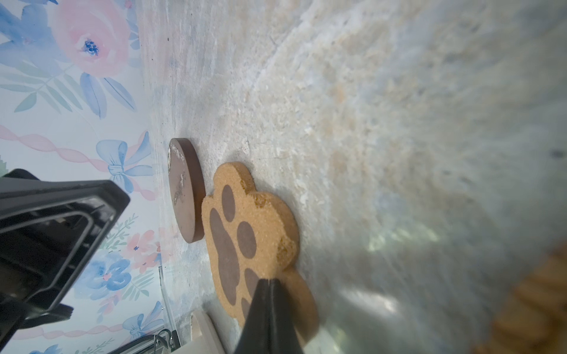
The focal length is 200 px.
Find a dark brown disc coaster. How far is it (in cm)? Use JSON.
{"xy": [187, 189], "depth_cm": 19.4}
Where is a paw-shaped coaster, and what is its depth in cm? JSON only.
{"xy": [252, 239], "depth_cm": 11.0}
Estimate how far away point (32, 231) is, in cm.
11.0
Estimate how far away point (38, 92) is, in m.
0.393
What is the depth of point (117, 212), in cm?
10.2
